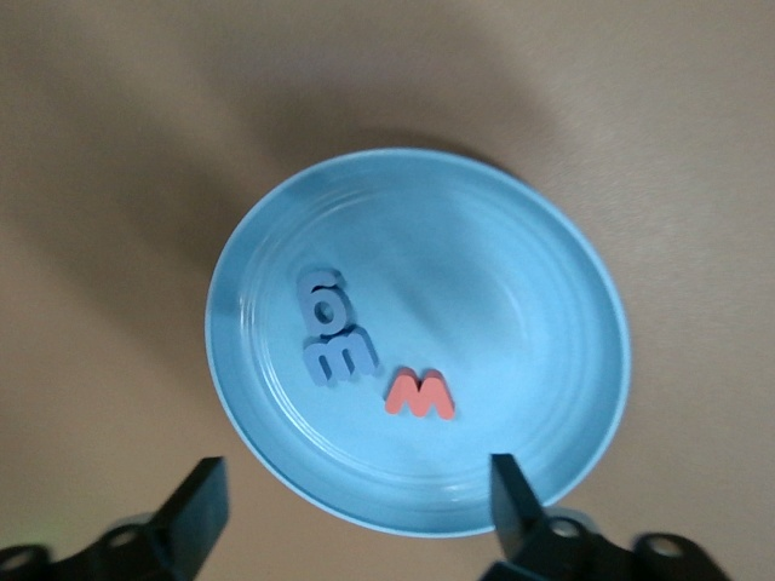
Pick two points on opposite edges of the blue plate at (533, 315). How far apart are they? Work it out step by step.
Real size ≈ 19.4 cm
Edge pixels: (231, 422), (600, 262)
Apparent size = √((600 − 231)² + (422 − 262)²) = 402 px
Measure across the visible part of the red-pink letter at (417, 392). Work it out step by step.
Real size ≈ 3.1 cm
Edge pixels: (389, 390), (450, 395)
Apparent size = √((450 − 389)² + (395 − 390)²) = 61 px
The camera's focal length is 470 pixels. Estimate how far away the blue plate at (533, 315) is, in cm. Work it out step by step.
Depth = focal length × real size / apparent size = 470 × 19.4 / 402 = 22.7 cm
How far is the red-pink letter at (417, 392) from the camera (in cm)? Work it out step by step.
Depth = focal length × real size / apparent size = 470 × 3.1 / 61 = 23.9 cm
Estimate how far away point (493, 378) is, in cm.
22.7
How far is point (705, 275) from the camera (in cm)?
20.2
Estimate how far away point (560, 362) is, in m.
0.215
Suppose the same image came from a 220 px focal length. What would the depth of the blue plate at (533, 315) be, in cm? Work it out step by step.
Depth = focal length × real size / apparent size = 220 × 19.4 / 402 = 10.6 cm
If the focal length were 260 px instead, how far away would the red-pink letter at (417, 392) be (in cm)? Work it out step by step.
Depth = focal length × real size / apparent size = 260 × 3.1 / 61 = 13.2 cm
